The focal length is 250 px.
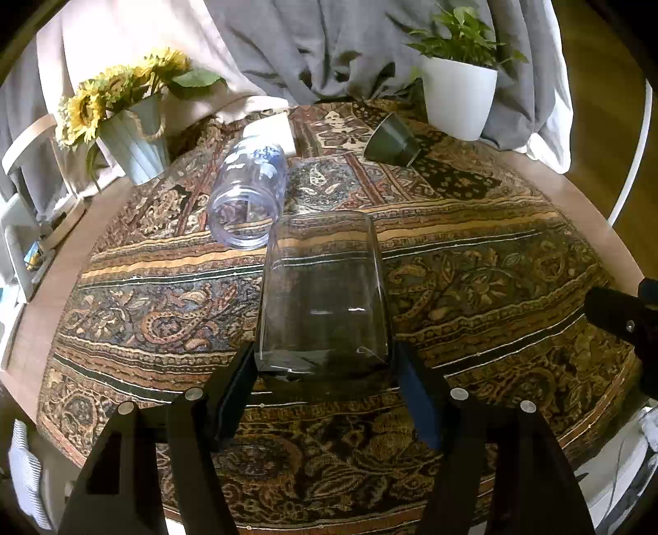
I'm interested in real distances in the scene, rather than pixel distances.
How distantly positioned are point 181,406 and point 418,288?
159mm

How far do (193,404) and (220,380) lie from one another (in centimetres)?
1.6

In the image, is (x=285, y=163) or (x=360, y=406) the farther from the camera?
(x=285, y=163)

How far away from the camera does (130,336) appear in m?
0.164

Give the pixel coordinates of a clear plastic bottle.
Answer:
[249, 193]

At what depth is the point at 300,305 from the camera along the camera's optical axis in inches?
4.36

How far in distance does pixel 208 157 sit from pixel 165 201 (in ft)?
0.461

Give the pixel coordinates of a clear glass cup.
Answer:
(323, 292)

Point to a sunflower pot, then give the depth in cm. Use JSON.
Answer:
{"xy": [131, 140], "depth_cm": 30.0}

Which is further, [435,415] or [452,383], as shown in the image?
[452,383]

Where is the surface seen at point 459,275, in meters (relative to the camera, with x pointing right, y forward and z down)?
(0.102, 0.175, -0.003)

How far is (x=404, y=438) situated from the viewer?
0.111 m

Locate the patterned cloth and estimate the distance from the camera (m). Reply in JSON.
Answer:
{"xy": [473, 263], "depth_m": 0.180}

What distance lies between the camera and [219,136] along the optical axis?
0.475 metres

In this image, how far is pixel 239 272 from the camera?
7.77 inches

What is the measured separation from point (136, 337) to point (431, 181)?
1.117 feet

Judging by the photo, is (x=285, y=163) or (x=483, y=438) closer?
(x=483, y=438)

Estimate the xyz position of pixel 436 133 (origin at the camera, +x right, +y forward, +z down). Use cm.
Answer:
(19.5, 36.4, -25.9)

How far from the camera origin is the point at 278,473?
0.340 ft

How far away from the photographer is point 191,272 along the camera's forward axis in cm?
20.3

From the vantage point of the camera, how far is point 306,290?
115 millimetres
